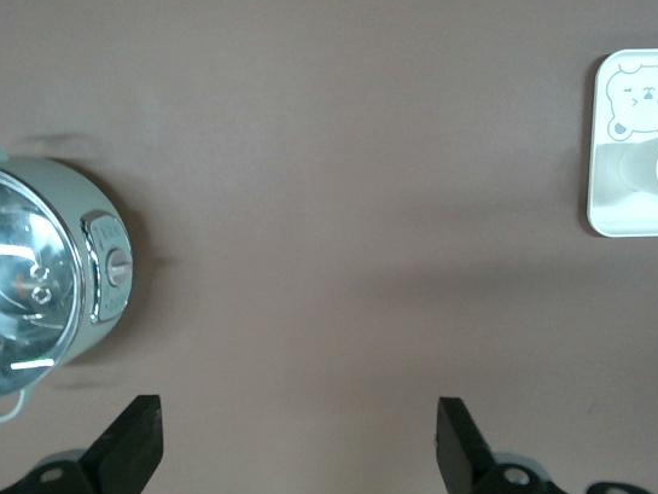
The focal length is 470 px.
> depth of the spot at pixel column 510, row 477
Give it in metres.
0.105 metres.
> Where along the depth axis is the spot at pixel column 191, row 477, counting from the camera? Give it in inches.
24.9 inches.
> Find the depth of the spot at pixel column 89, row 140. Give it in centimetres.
56.6 centimetres.
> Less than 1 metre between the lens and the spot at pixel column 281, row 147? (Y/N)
Y.
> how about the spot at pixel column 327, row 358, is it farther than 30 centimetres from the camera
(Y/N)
Y.
